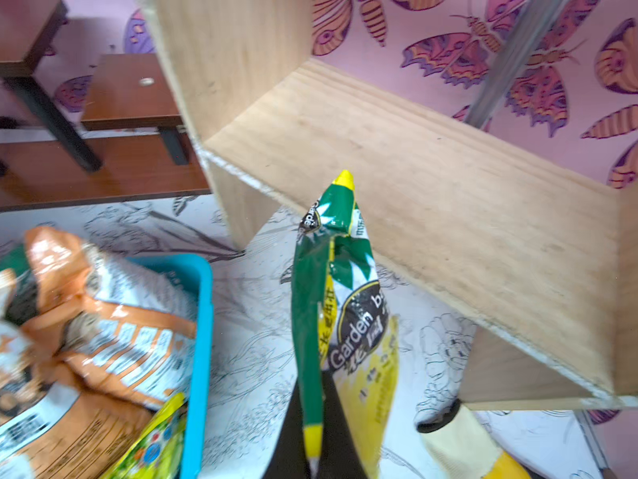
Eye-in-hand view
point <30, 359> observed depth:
19.3 centimetres
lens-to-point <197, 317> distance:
29.5 centimetres
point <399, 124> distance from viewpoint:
29.9 centimetres
